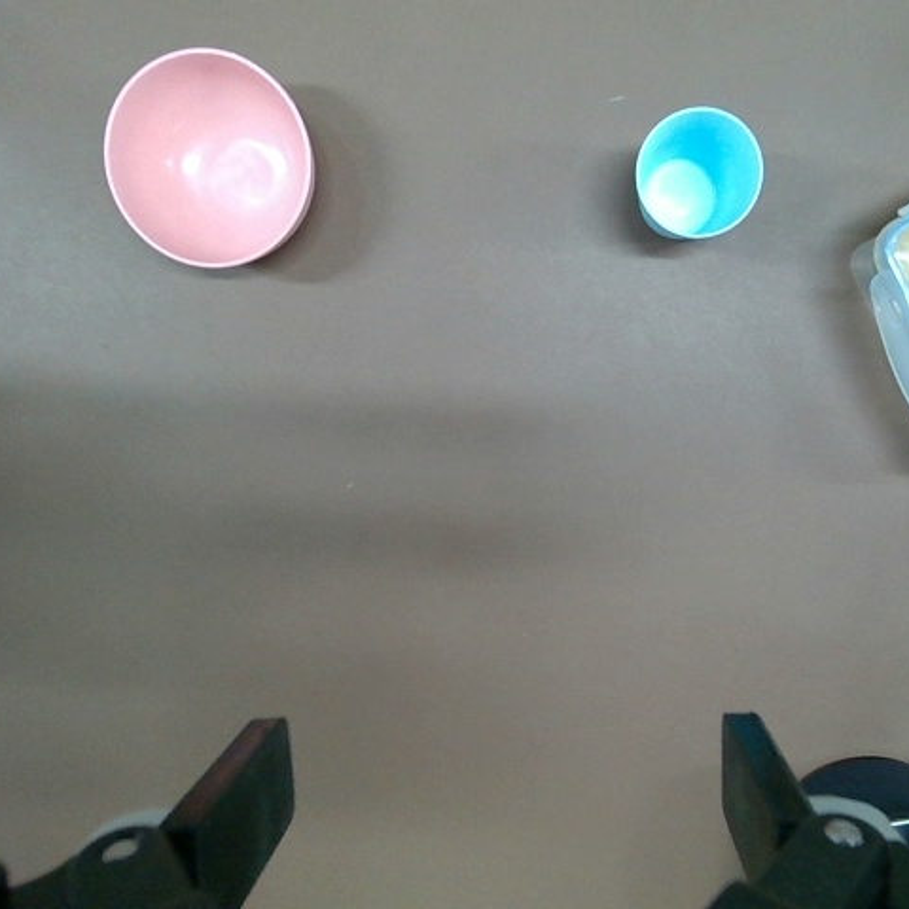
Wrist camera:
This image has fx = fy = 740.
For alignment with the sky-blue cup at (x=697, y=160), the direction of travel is right.
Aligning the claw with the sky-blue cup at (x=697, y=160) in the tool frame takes 11cm to the right and 22cm up.
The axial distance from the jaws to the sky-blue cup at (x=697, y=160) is 37cm.
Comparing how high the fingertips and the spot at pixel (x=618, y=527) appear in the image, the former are lower.
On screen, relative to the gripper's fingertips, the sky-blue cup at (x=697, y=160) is higher.
